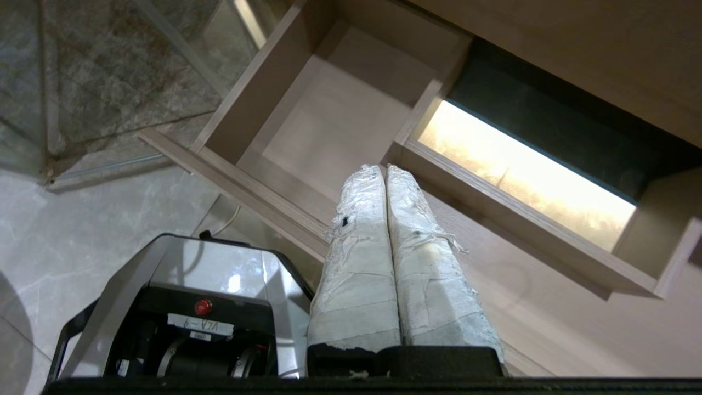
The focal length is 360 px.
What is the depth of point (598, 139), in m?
0.65
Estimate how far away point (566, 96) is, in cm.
66.2
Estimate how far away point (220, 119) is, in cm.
55.4
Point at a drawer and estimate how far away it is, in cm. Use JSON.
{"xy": [327, 108], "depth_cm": 66.1}
